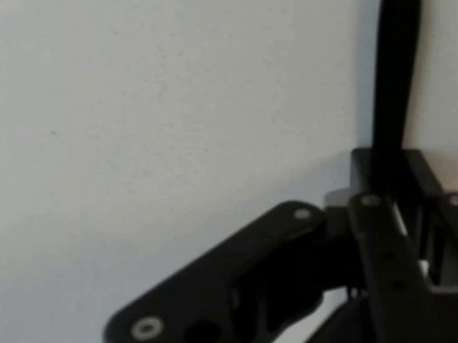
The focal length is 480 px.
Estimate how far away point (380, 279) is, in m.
0.090
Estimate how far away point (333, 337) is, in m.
0.084
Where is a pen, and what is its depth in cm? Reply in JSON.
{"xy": [397, 43], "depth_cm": 14.9}
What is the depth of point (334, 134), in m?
0.169
